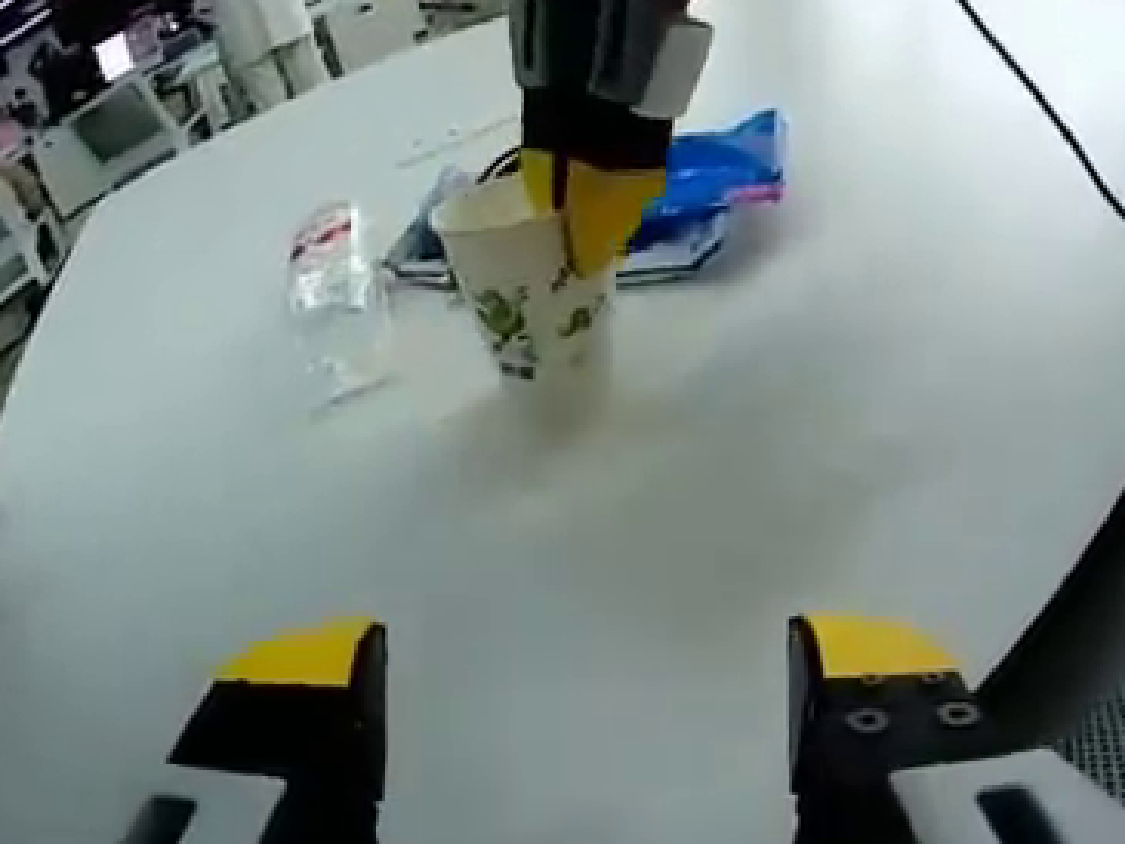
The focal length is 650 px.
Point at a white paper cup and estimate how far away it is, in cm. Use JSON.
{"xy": [544, 321], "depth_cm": 24.4}
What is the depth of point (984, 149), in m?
0.392
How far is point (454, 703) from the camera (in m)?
0.184
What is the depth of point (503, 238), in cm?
22.3
